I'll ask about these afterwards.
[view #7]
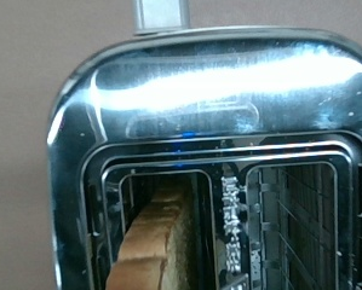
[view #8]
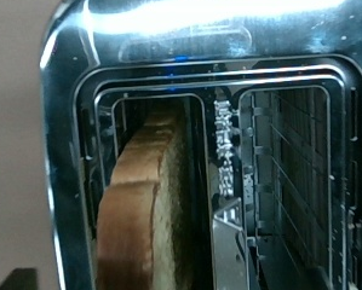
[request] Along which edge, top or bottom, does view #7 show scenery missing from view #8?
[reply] top
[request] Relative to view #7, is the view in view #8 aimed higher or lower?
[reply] lower
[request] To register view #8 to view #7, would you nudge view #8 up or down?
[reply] down
